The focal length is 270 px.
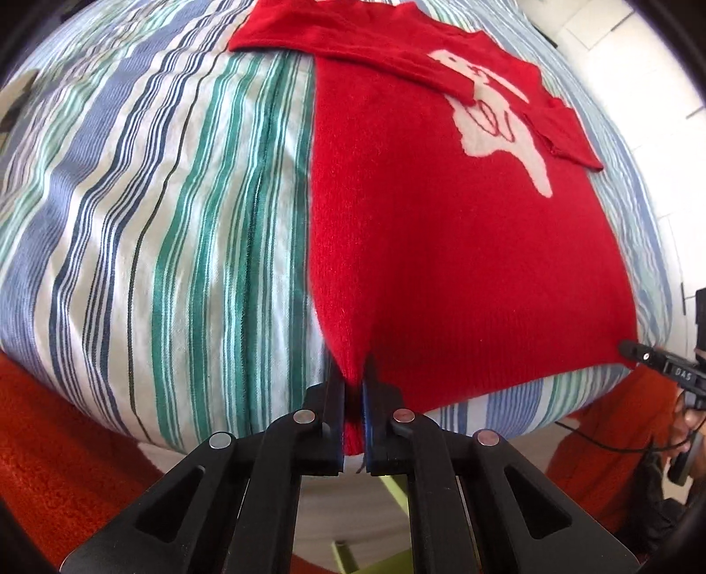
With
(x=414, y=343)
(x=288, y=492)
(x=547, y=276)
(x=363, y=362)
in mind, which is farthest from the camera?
(x=547, y=276)

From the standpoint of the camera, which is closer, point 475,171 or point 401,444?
point 401,444

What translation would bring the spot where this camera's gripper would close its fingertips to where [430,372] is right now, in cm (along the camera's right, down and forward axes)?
(4.4, 0.7, 0.3)

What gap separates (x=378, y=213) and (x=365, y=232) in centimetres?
1.4

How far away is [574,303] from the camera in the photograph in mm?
166

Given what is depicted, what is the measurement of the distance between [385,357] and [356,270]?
4.3 centimetres

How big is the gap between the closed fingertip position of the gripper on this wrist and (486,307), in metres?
0.086

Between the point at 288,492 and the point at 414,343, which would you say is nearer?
the point at 288,492

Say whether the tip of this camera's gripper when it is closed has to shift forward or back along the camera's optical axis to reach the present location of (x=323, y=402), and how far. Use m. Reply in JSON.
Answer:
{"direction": "back", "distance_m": 0.041}

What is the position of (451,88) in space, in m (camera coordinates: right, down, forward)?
(0.099, -0.194, 0.193)

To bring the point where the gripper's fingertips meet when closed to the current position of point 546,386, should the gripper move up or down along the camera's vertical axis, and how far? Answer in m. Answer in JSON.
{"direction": "down", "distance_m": 0.033}

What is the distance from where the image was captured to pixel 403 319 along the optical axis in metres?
0.133

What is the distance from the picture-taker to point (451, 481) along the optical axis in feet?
0.167

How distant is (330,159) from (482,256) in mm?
106

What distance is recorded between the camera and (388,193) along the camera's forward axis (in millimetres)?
140

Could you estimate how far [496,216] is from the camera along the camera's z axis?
0.164 m

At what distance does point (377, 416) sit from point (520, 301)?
0.425 feet

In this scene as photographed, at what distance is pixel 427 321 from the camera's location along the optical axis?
13.7cm

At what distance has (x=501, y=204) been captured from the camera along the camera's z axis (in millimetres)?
169

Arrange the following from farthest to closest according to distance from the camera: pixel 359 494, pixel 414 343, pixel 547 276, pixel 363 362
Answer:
pixel 359 494
pixel 547 276
pixel 414 343
pixel 363 362

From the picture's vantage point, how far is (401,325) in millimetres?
132

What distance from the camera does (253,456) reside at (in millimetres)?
65

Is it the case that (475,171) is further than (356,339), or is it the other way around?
(475,171)

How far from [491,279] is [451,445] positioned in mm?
112

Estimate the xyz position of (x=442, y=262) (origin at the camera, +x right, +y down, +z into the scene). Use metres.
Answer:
(0.052, -0.016, 0.144)

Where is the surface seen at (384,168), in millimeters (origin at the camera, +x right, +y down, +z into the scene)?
(21, -71, 144)

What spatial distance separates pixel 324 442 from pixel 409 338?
74 mm
